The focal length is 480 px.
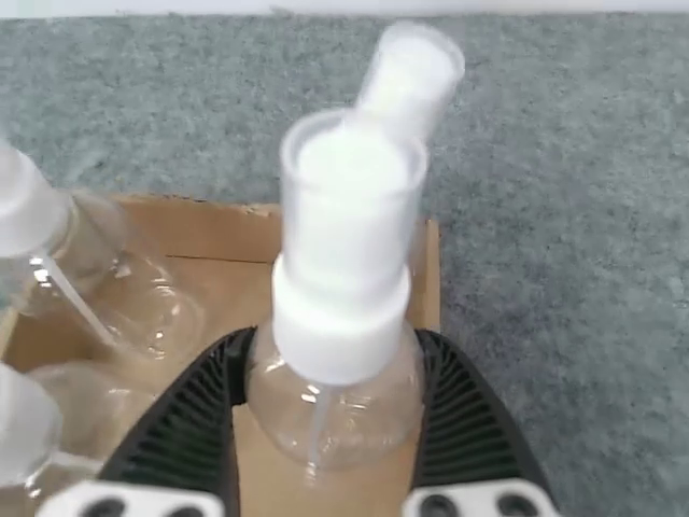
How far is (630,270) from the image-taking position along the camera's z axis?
0.924 ft

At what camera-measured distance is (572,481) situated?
0.235 meters

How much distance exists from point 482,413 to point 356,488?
6.68 inches

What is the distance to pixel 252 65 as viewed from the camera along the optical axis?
364mm

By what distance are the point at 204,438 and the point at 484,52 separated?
0.350 meters

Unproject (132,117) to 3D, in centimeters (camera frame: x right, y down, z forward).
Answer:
(-15.6, -10.0, 34.5)

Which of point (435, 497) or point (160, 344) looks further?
point (160, 344)

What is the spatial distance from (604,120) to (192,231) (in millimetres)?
280

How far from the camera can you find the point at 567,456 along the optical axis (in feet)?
0.789

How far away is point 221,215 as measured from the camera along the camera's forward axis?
0.857 ft

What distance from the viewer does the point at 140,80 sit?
14.17 inches

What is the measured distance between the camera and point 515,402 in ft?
0.842

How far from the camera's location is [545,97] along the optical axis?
34.3cm

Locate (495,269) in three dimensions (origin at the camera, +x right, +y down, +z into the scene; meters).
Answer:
(0.083, 0.006, 0.284)

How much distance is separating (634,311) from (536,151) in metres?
0.118

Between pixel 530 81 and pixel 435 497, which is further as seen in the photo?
pixel 530 81

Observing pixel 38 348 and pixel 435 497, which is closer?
pixel 435 497

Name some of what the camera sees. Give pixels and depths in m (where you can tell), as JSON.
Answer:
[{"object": "cardboard box", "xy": [204, 233], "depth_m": 0.275}, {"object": "clear bottle", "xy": [335, 323]}]
